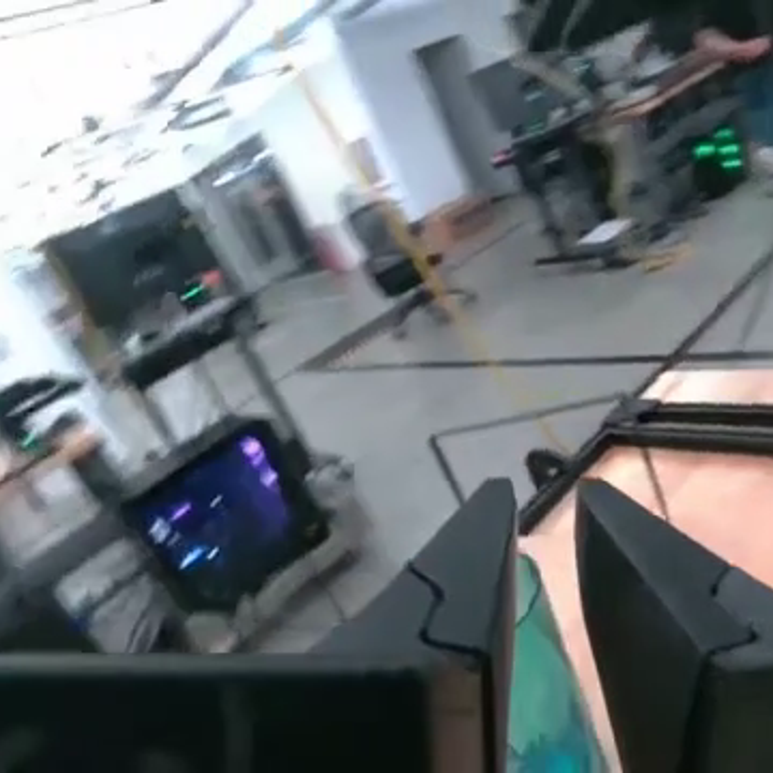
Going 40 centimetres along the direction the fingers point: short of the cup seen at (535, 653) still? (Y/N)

N.

